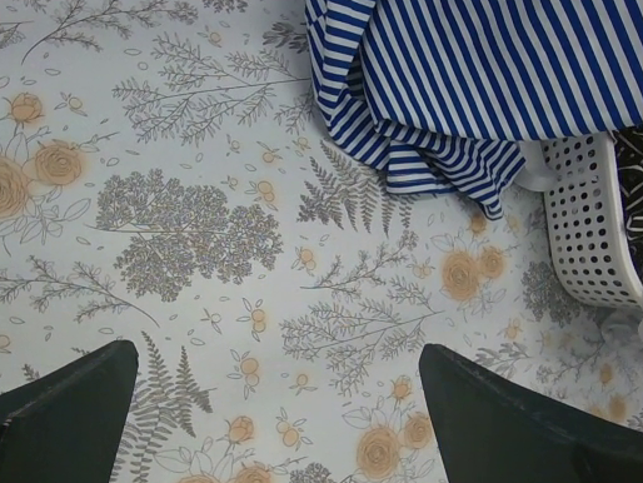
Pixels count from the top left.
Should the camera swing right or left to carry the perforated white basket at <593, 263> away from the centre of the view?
left
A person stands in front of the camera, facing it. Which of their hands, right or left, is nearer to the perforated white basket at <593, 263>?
left
